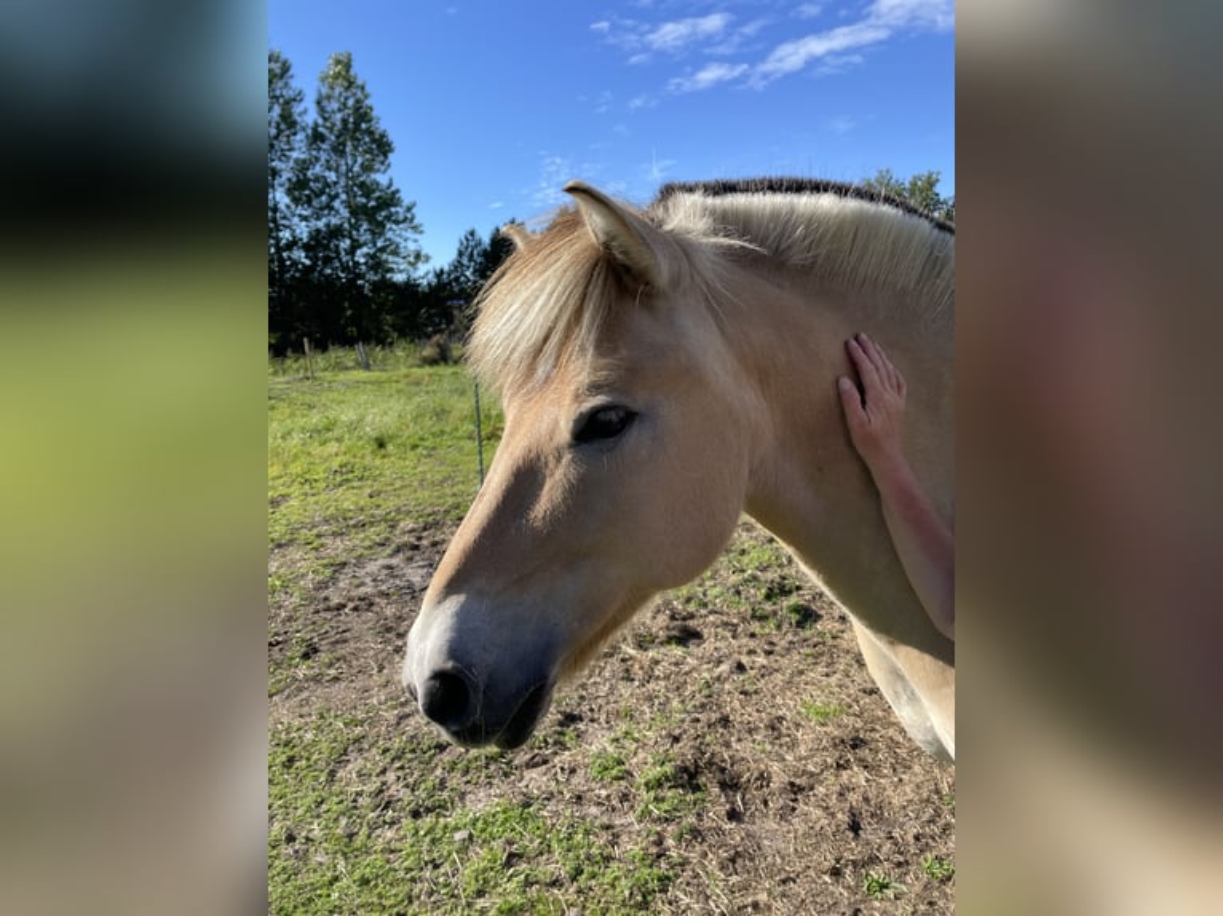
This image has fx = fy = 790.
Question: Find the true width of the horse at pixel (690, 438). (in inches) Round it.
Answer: 26

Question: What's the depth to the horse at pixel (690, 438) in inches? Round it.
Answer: 32

